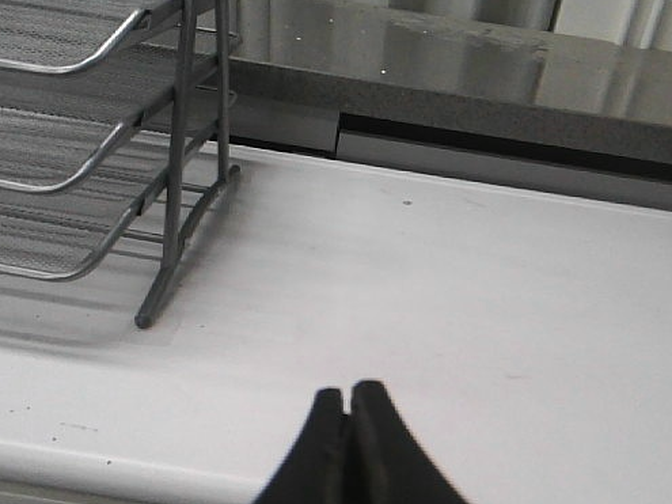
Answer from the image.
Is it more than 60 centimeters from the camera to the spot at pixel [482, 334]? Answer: nope
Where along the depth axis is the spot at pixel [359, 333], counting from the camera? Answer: The depth is 45.0 centimeters.
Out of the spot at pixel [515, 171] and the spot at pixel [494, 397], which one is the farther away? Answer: The spot at pixel [515, 171].
